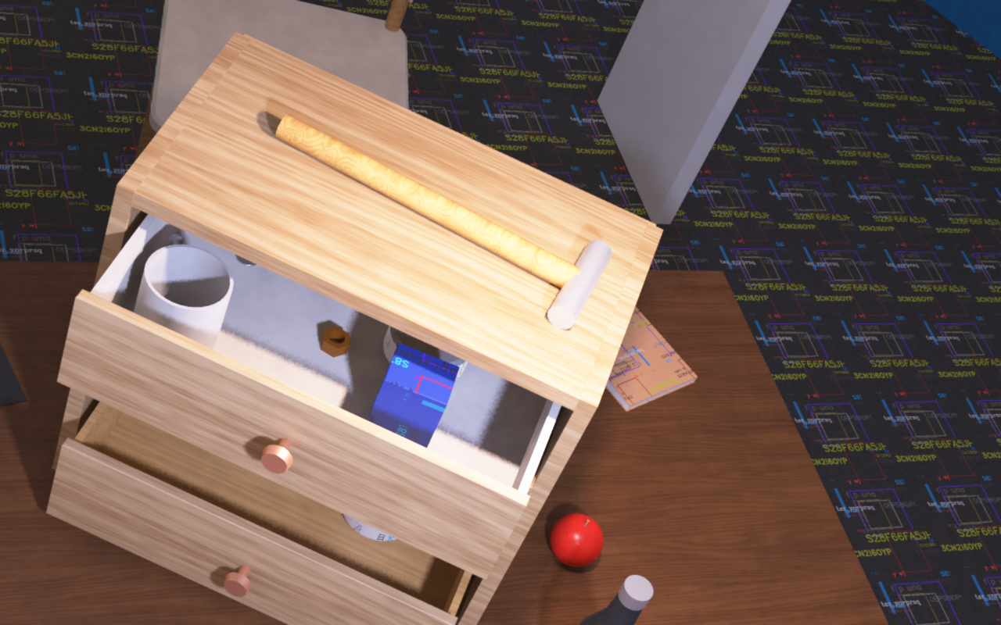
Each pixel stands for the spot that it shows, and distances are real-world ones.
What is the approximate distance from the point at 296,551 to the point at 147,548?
0.567 ft

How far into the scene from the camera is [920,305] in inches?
155.77

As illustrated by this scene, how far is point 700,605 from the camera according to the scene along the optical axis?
6.709ft

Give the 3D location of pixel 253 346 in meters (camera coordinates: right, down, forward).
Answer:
(-0.236, 0.033, 1.702)

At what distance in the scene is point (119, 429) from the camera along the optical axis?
1928 mm

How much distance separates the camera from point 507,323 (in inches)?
64.56

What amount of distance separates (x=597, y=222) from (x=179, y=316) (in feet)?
1.42

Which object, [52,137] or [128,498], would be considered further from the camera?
[52,137]

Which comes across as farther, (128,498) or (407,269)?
(128,498)

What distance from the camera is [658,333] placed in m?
2.32

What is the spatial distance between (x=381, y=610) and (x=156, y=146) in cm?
50.8

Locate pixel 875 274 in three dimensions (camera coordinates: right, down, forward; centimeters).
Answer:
(83.8, -8.5, 397.9)

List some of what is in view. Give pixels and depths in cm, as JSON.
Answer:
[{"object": "box", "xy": [413, 394], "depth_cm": 162.2}, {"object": "nut", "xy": [332, 346], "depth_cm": 171.6}]

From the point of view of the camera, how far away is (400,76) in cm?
316.8

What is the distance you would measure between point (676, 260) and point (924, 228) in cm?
72.0

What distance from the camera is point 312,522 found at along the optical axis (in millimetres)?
1926

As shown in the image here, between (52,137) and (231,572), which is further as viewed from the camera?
(52,137)

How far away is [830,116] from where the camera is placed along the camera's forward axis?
14.265ft
